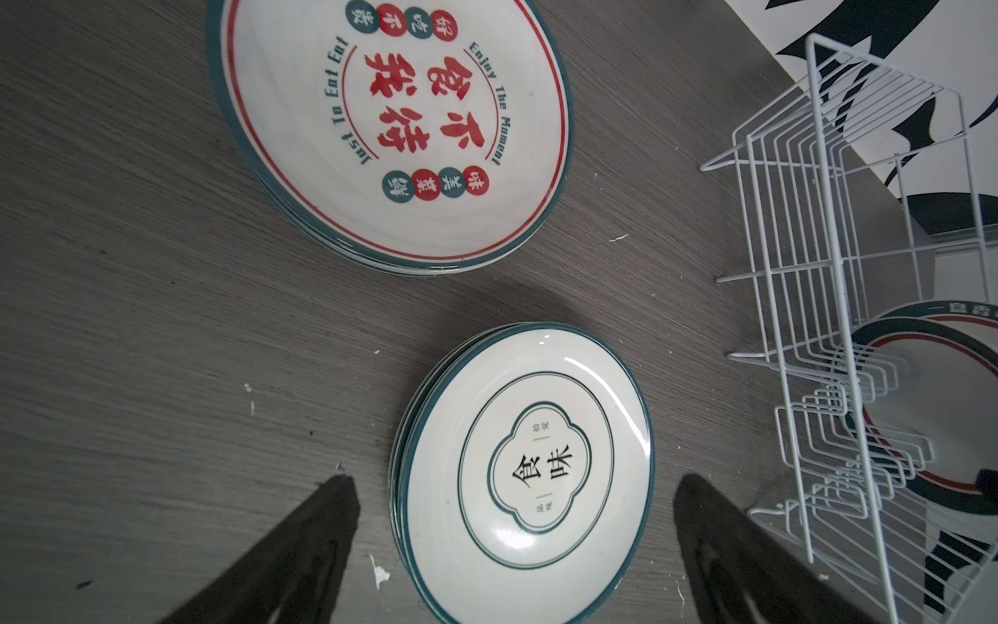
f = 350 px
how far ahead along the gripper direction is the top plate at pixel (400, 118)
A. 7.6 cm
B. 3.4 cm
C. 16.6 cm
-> C
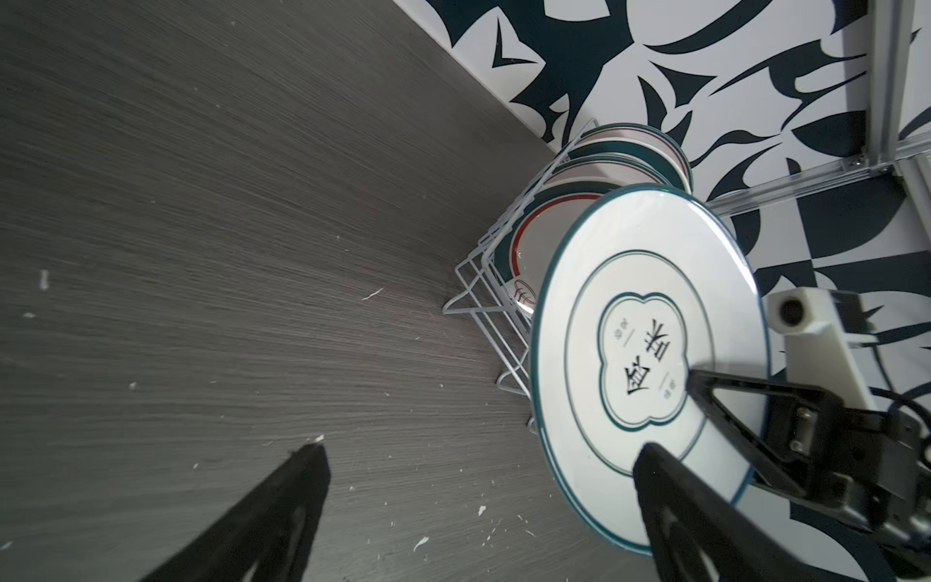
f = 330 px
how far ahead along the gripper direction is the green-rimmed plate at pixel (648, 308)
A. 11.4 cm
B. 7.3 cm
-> A
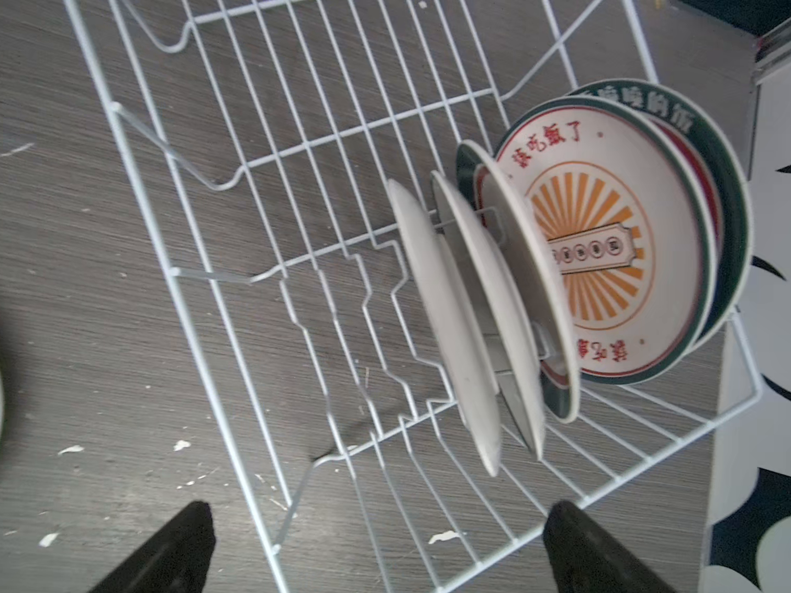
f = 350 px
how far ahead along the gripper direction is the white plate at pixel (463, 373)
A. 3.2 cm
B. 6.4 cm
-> B
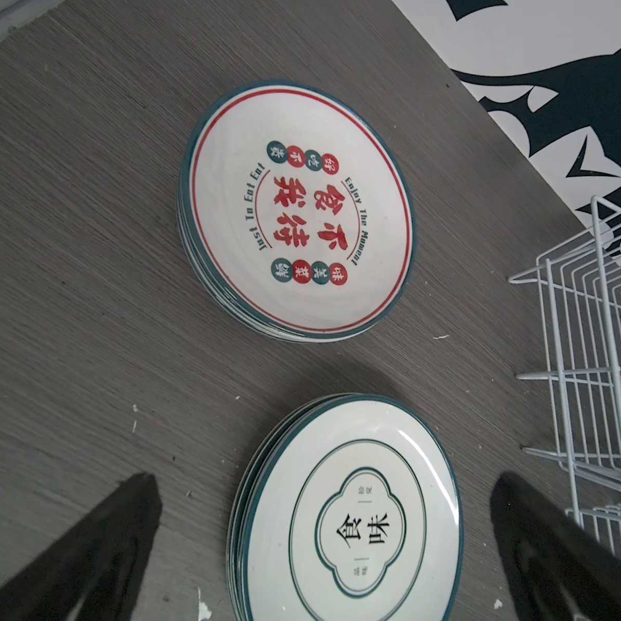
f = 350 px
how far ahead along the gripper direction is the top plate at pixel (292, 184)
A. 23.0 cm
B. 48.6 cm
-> A
